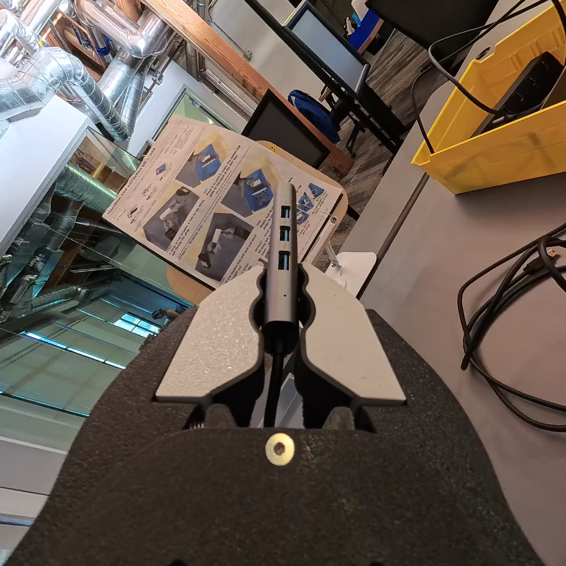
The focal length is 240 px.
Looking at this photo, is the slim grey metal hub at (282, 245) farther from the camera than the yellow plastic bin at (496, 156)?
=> no
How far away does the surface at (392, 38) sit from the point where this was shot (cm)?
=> 472.1
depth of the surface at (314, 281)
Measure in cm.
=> 11.1
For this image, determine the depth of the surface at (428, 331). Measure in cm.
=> 32.9
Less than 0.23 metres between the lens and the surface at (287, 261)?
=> yes
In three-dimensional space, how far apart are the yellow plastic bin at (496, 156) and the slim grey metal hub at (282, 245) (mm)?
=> 366
